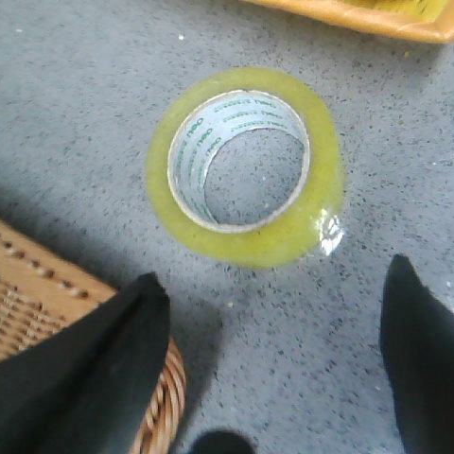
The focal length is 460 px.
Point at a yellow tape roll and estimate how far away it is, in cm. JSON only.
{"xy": [236, 101], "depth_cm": 27.2}
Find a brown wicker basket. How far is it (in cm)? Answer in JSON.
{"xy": [34, 293], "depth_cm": 27.2}
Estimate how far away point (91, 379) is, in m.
0.08
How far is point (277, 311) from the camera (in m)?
0.28
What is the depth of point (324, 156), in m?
0.24
